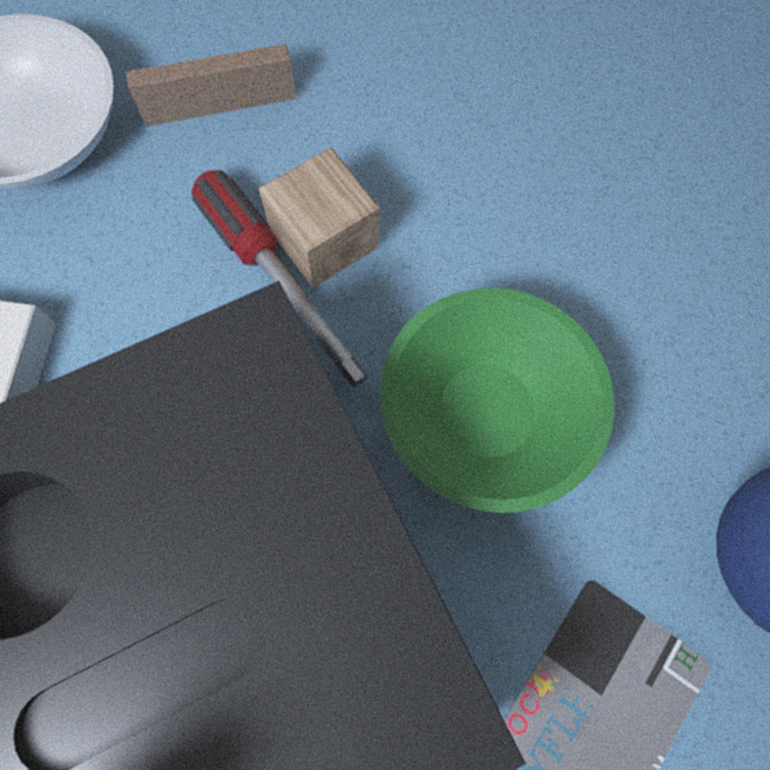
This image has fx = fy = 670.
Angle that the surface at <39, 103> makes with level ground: 0°
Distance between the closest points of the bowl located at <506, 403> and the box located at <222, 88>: 0.136 m
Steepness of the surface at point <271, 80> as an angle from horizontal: 90°
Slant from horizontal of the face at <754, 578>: 75°
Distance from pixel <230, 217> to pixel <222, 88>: 0.071 m
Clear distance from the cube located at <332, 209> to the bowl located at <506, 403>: 0.045 m
